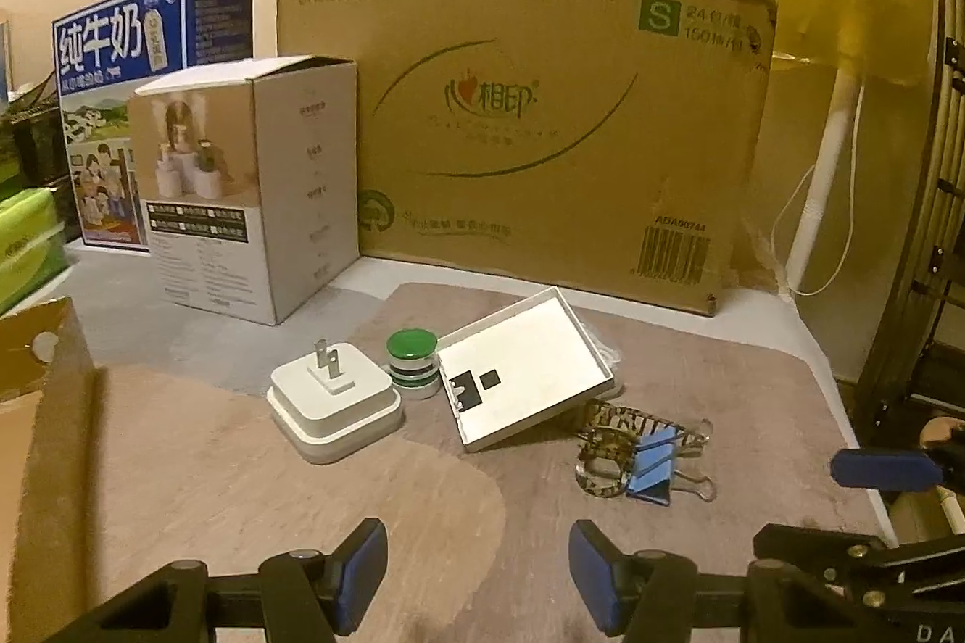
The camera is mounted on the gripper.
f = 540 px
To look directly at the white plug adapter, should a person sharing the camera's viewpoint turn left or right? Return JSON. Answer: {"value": "left"}
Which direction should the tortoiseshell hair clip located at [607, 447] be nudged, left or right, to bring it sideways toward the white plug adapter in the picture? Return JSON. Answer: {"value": "left"}
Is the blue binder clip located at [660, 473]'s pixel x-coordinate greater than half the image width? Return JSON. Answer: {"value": "yes"}
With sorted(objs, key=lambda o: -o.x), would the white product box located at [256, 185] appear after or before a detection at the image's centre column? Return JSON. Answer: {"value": "after"}
